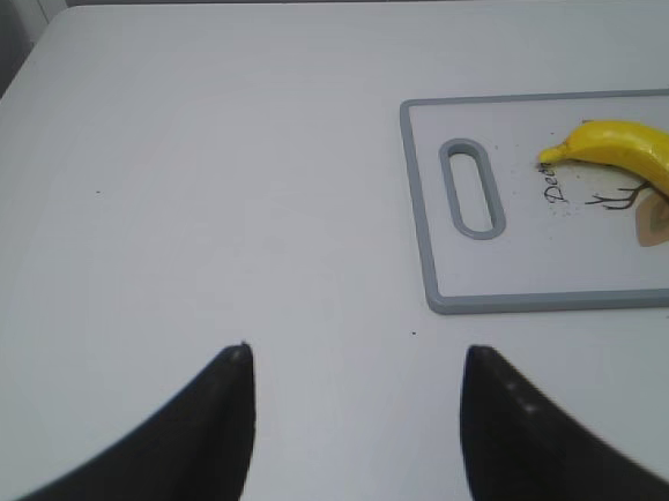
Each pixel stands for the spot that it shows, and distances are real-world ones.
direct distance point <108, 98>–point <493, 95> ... 36.7 centimeters.
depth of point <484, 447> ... 10.3 centimeters.
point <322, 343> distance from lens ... 37.7 centimeters.
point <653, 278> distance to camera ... 39.3 centimeters.
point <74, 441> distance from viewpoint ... 34.3 centimeters.
